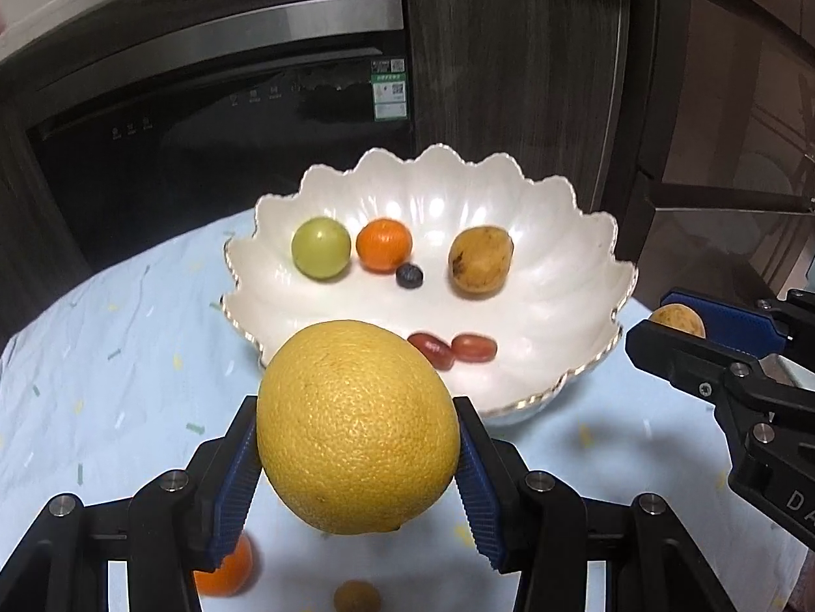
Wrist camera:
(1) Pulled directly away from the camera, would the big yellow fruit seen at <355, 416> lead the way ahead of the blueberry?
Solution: no
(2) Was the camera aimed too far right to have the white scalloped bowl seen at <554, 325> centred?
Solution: no
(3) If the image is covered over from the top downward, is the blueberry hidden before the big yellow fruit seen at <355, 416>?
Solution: yes
